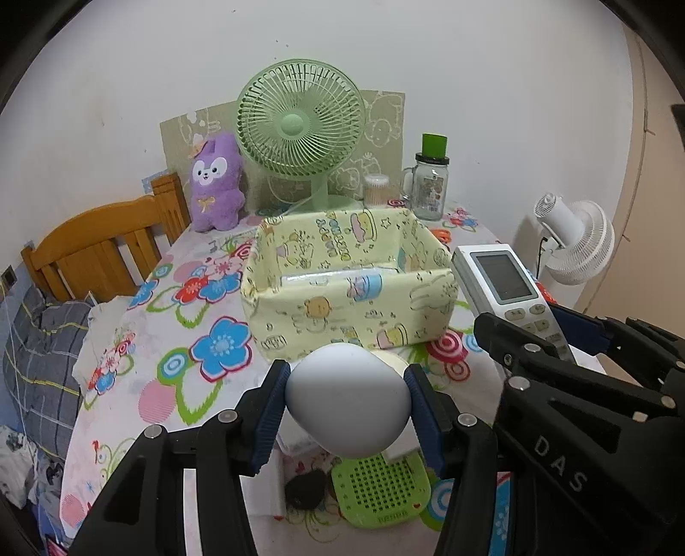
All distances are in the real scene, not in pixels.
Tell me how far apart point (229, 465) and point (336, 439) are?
0.05 m

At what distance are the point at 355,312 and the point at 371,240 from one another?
155 millimetres

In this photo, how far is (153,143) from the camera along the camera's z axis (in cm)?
44.2

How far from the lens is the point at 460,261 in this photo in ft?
0.49

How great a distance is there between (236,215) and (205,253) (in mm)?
125

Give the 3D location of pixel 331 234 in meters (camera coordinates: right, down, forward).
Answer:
(-0.018, -0.084, 0.334)

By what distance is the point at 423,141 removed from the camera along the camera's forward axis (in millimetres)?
445

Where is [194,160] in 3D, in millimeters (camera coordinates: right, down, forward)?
(-343, -315, 466)

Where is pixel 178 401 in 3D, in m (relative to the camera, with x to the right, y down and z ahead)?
(-0.177, 0.108, 0.224)

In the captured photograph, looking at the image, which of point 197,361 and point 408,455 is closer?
point 408,455

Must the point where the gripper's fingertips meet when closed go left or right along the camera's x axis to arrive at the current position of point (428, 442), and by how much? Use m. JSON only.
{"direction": "right", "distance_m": 0.028}

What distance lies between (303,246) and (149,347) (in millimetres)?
253

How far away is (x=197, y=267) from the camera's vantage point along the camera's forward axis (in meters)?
0.42

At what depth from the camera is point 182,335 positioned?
0.968 feet

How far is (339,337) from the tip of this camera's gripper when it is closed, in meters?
0.12

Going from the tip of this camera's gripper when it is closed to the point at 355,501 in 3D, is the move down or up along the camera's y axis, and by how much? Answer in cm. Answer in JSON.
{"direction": "down", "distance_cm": 11.7}

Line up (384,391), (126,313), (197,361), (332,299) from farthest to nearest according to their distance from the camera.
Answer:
(126,313)
(197,361)
(332,299)
(384,391)

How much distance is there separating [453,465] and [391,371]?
0.170 feet

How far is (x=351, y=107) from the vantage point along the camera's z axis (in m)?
0.32

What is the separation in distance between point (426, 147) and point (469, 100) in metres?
0.25

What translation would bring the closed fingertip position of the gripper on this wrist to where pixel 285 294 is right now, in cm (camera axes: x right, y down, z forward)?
(-4.6, -3.8, 6.9)

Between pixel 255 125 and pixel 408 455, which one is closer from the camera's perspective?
pixel 408 455

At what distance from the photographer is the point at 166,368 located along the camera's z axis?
0.25 metres

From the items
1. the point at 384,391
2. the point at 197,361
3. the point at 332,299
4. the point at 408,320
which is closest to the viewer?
the point at 384,391

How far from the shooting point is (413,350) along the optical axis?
0.908 feet

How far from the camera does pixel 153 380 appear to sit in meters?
0.24

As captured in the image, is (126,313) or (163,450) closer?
(163,450)
